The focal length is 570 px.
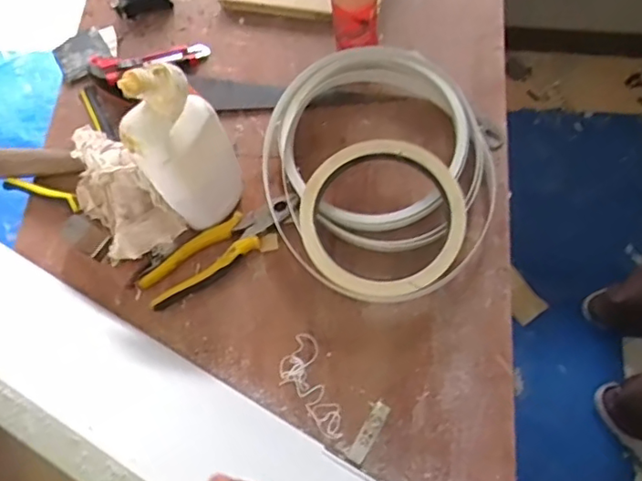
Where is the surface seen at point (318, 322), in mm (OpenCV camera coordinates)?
(-2, 95, 658)

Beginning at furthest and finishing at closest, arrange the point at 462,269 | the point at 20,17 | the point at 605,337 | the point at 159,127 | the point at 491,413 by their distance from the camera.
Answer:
1. the point at 20,17
2. the point at 605,337
3. the point at 462,269
4. the point at 491,413
5. the point at 159,127

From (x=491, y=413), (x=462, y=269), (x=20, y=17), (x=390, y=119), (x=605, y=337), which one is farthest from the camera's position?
(x=20, y=17)

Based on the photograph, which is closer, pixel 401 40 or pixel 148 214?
pixel 148 214

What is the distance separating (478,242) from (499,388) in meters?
0.173

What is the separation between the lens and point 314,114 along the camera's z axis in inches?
29.20

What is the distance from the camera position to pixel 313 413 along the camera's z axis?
24.16 inches

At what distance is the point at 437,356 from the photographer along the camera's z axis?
63.7 cm

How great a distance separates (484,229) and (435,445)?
256 mm

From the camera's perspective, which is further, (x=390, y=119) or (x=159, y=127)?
(x=390, y=119)

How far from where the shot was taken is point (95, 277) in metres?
0.682

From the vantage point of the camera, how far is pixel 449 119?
28.25 inches

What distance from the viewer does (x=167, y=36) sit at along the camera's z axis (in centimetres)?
82.0

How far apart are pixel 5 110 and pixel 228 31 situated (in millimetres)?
1246

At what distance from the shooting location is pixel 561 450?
1254mm

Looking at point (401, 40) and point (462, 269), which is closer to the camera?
point (462, 269)

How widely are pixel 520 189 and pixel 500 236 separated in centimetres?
91.9

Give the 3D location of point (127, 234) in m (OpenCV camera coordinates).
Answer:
(-0.218, -0.007, 0.650)

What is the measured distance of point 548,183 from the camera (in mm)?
1511

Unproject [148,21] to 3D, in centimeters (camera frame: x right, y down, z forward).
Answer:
(-24.6, -31.3, 82.1)

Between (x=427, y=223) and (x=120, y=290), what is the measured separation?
1.214ft

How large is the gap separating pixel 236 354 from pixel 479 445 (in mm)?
280

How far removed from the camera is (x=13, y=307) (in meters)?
0.548
